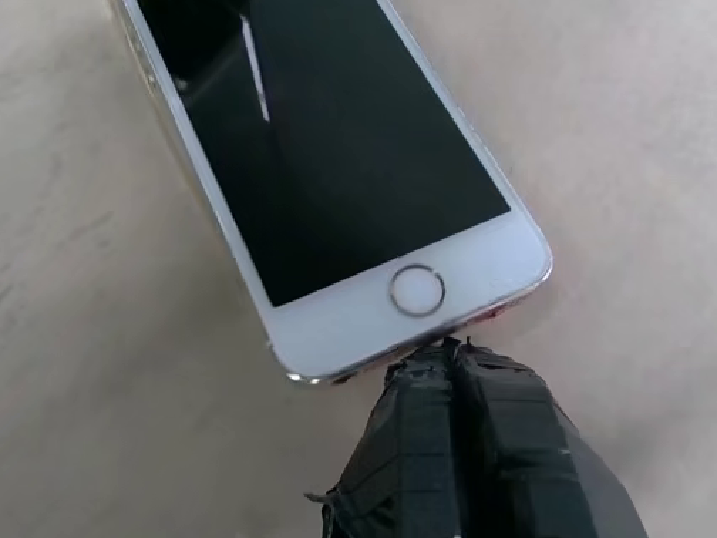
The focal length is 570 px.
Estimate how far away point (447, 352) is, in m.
0.097
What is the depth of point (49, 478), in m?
0.099
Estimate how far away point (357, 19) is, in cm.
12.3
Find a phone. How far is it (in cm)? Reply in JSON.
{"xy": [377, 231], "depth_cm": 10.5}
